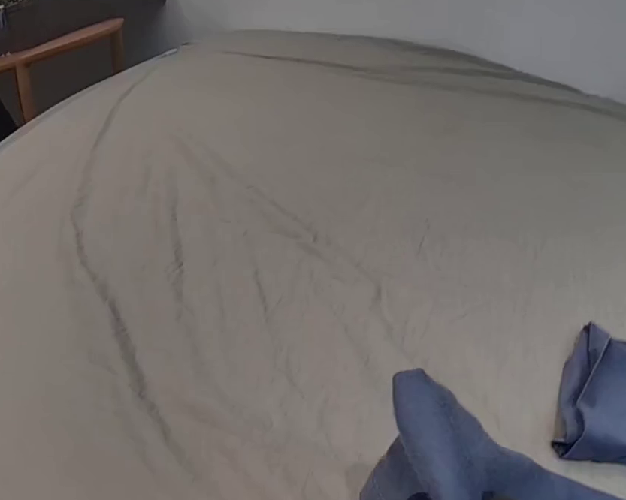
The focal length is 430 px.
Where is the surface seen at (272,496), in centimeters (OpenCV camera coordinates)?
(-3.5, 15.2, 24.4)

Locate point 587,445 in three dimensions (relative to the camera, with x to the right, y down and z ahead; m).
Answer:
(0.188, 0.140, 0.235)

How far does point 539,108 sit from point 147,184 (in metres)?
0.815

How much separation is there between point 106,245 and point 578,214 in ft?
1.916

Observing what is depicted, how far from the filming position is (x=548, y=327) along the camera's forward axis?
0.343 meters

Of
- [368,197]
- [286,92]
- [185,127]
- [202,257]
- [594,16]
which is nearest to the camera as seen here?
[202,257]

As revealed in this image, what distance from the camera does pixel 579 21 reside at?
96.0 cm

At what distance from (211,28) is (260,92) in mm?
789

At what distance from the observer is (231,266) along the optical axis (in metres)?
0.415

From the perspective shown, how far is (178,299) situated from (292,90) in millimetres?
567

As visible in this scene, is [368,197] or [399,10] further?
[399,10]

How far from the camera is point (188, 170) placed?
1.866 feet

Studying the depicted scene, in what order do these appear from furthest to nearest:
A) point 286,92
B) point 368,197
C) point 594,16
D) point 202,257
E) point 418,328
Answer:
point 594,16, point 286,92, point 368,197, point 202,257, point 418,328

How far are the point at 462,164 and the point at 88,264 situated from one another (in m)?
0.499

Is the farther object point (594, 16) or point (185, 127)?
point (594, 16)

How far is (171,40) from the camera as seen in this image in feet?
4.804

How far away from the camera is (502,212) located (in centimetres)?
49.2

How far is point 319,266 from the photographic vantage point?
41.4 cm

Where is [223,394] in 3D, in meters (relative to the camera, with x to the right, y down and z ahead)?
(-0.070, 0.102, 0.305)

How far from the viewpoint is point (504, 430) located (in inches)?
10.42

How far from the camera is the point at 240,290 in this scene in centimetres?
38.9

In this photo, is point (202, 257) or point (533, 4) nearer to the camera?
point (202, 257)

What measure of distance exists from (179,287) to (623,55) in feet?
4.246
